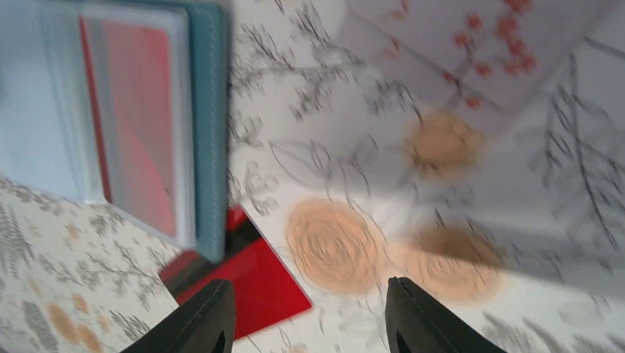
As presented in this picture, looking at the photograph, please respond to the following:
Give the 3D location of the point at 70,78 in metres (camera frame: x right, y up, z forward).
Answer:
(-0.107, 0.043, 0.145)

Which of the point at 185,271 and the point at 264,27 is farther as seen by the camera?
the point at 185,271

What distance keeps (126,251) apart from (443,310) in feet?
0.608

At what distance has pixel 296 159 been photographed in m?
0.118

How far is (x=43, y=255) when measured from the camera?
0.835ft

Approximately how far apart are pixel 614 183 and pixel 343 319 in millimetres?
97

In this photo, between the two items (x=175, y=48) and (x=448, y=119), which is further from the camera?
(x=175, y=48)

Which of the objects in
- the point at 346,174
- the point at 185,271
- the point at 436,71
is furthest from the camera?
the point at 185,271

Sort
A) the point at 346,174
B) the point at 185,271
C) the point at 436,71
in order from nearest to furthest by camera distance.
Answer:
the point at 436,71, the point at 346,174, the point at 185,271

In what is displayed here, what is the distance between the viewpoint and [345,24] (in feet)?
0.315

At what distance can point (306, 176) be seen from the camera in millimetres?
119

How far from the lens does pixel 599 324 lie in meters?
0.090

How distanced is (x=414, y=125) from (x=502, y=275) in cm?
5.1

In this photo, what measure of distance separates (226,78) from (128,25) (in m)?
0.041

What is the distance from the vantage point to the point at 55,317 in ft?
0.936

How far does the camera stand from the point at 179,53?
113 millimetres

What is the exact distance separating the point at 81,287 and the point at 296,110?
233 mm

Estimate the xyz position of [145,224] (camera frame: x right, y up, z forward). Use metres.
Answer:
(-0.078, -0.022, 0.154)

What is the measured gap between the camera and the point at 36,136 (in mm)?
161

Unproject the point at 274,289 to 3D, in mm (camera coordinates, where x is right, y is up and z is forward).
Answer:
(-16, -49, 144)

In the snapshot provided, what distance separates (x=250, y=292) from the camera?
15.2 cm

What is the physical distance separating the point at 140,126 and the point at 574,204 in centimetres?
14.7
